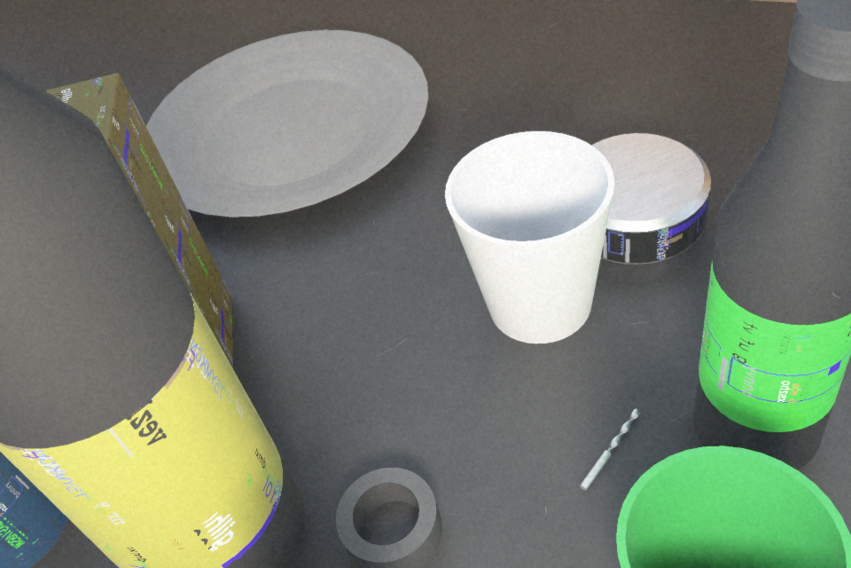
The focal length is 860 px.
Q: I want to know how far point <628, 247> is from the camera. I need it in m. No need to be exact. Reply in plain English.
A: Maybe 0.49m.
Q: I want to know how far point <223, 335> is from the camera. I need it in m. No need to be exact. Reply in plain English.
A: Maybe 0.50m.
Q: I want to know how far the plate at <288, 122> is from the camera. I need it in m. No need to be exact. Reply in plain English.
A: Maybe 0.65m.
Q: I want to know how far the can at <653, 198> is from the camera. I need it in m. No need to be exact. Reply in plain English.
A: Maybe 0.49m.
Q: I want to know how far the cup at <528, 208> is from the camera. I need it in m. No need to be exact. Reply in plain English.
A: Maybe 0.49m.
Q: I want to know how far point <19, 437> is from the camera. I need it in m. No need to be exact. Reply in plain English.
A: Maybe 0.29m.
